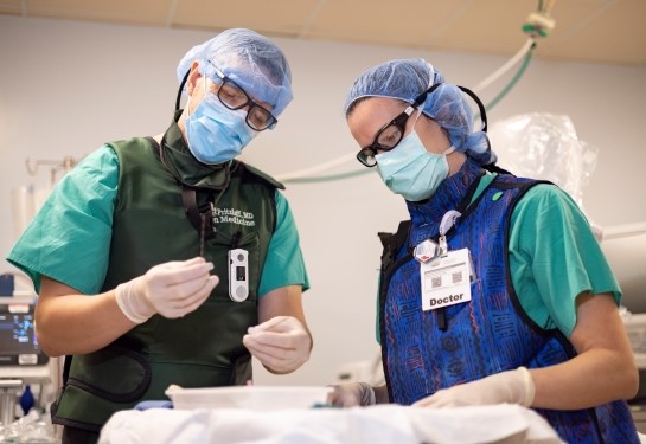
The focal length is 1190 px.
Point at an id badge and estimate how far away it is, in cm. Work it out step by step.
Location: (446, 280)
Opposite edges: (424, 310), (467, 249)
Span in the image = √((467 - 424)² + (310 - 249)²) = 75 px
True span ≈ 11.7 cm
Distance from the camera = focal length · true span / span in the image = 1190 · 11.7 / 75 = 185.6 cm
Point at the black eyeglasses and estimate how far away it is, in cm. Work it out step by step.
Location: (391, 132)
Opposite edges: (363, 163), (436, 83)
Span in the image = √((436 - 363)² + (163 - 83)²) = 108 px
True span ≈ 18.1 cm
Distance from the camera = focal length · true span / span in the image = 1190 · 18.1 / 108 = 199.4 cm
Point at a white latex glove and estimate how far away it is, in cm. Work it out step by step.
Location: (486, 391)
Opposite edges: (413, 404), (532, 384)
Span in the image = √((532 - 413)² + (404 - 384)²) = 121 px
True span ≈ 16.1 cm
Distance from the camera = focal length · true span / span in the image = 1190 · 16.1 / 121 = 158.3 cm
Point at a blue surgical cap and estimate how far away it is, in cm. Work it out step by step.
Location: (433, 105)
Opposite edges: (369, 69), (496, 156)
Span in the image = √((496 - 369)² + (156 - 69)²) = 154 px
True span ≈ 25.7 cm
Distance from the camera = focal length · true span / span in the image = 1190 · 25.7 / 154 = 198.6 cm
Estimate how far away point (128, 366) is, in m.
1.822
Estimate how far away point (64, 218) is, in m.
1.803
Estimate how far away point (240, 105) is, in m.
1.967
